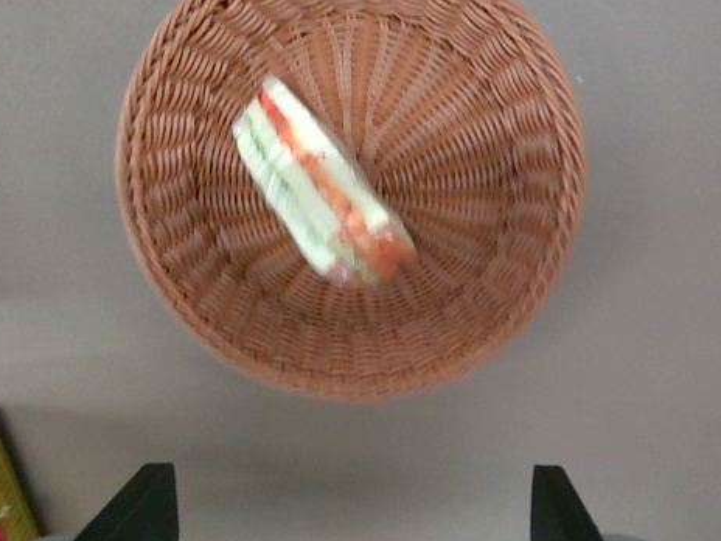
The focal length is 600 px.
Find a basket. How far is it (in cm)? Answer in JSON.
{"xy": [411, 55], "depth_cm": 39.3}
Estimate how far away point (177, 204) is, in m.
0.41
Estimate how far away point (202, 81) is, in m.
0.38
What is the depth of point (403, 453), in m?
0.52
